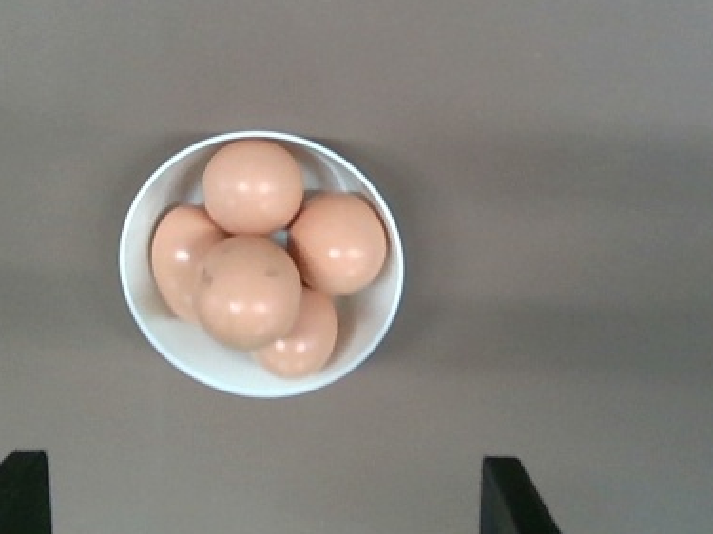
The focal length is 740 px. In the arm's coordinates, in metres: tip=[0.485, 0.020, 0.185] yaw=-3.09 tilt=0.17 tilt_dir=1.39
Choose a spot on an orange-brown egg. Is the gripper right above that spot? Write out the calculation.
Orange-brown egg: pixel (250, 287)
Spot straight below the gripper: (303, 251)
Error right in the picture: about -0.018 m
Error up in the picture: about -0.003 m
Picture right, in the arm's axes = (cos(yaw), sin(yaw)) = (cos(-3.09), sin(-3.09)) = (-0.999, -0.052)
Picture up, in the arm's axes = (-sin(yaw), cos(yaw)) = (0.052, -0.999)
Move = error right * picture right + error up * picture up = -0.018 * (-0.999, -0.052) + (-0.003) * (0.052, -0.999) = (0.018, 0.004) m
Target = tip + move = (0.485, 0.020) + (0.018, 0.004) = (0.503, 0.024) m
Length of the move = sqrt(0.018^2 + 0.004^2) = 0.018 m
Lined up (within 0.02 m)? 0.018 < 0.02, so yes
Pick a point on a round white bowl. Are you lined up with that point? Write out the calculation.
Round white bowl: pixel (221, 367)
Spot straight below the gripper: (303, 251)
Error right in the picture: about -0.039 m
Error up in the picture: about -0.059 m
Picture right, in the arm's axes = (cos(yaw), sin(yaw)) = (cos(-3.09), sin(-3.09)) = (-0.999, -0.052)
Picture up, in the arm's axes = (-sin(yaw), cos(yaw)) = (0.052, -0.999)
Move = error right * picture right + error up * picture up = -0.039 * (-0.999, -0.052) + (-0.059) * (0.052, -0.999) = (0.036, 0.061) m
Target = tip + move = (0.485, 0.020) + (0.036, 0.061) = (0.521, 0.081) m
Length of the move = sqrt(0.036^2 + 0.061^2) = 0.071 m
Lined up (within 0.02 m)? 0.071 >= 0.02, so no
